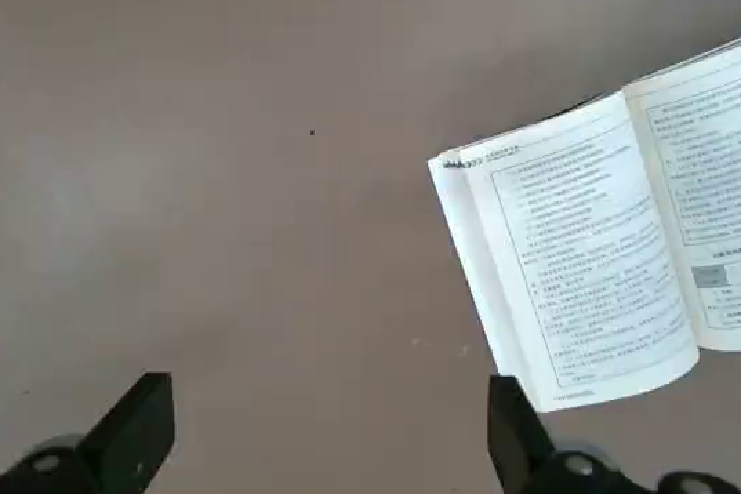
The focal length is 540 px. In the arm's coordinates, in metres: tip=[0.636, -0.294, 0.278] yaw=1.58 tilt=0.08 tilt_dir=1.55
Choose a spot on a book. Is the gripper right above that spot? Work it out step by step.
Book: at (625, 228)
Where the gripper would land: (331, 227)
Error right in the image ≈ 0.227 m
Error up in the image ≈ 0.001 m
Image right, in the arm's axes = (cos(yaw), sin(yaw)) = (cos(1.58), sin(1.58)) = (-0.009, 1.000)
Image up, in the arm's axes = (-sin(yaw), cos(yaw)) = (-1.000, -0.009)
Move = error right × image right + error up × image up = 0.227 × (-0.009, 1.000) + 0.001 × (-1.000, -0.009) = (-0.003, 0.227) m
New position = tip + move = (0.636, -0.294) + (-0.003, 0.227) = (0.633, -0.067) m
Length of the move = √((-0.003)² + 0.227²) = 0.227 m
Lined up (within 0.02 m)? 0.227 ≥ 0.02, so no
